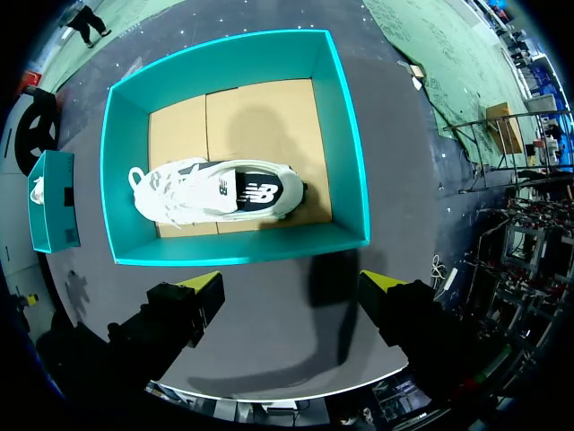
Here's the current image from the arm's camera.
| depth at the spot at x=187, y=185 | 23.3 cm. |
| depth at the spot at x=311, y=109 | 32.0 cm. |
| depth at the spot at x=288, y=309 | 35.7 cm. |
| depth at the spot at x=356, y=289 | 36.3 cm. |
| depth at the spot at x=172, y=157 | 31.2 cm. |
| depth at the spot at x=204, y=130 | 31.2 cm. |
